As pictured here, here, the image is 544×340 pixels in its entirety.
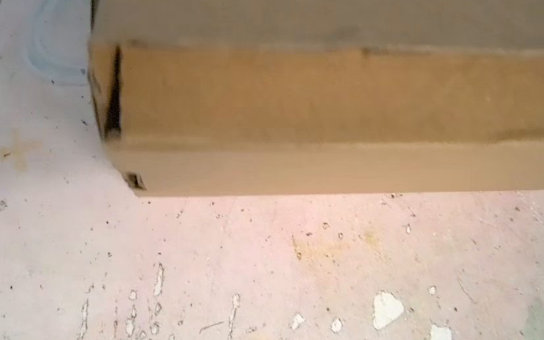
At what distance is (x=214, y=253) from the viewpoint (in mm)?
260

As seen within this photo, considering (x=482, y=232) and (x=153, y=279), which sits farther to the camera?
(x=482, y=232)

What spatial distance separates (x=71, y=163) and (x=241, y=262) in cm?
11.4

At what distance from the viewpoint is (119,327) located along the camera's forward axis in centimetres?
24.4

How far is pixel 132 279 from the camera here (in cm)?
24.8

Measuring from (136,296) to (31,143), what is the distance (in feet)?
0.337

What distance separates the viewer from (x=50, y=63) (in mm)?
249

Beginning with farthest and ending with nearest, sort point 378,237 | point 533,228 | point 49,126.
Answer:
point 533,228
point 378,237
point 49,126

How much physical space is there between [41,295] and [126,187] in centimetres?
7.2

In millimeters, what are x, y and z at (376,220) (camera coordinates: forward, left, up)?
(286, -61, -28)

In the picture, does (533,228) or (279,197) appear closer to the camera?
(279,197)

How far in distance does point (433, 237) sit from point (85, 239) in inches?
8.31

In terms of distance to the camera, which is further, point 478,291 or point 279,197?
point 478,291

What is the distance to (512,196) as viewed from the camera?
310 mm

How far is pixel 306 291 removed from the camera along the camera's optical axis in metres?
0.271

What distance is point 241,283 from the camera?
0.262m

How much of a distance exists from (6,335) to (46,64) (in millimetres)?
144

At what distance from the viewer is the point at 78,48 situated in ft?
0.831

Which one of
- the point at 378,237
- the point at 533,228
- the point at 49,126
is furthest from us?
the point at 533,228

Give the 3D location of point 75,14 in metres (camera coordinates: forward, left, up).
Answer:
(0.255, 0.124, 0.090)

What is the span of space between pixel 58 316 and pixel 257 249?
0.384 ft

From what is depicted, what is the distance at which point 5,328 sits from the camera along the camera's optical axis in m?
0.230

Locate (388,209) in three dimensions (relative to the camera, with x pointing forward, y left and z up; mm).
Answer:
(289, -69, -22)
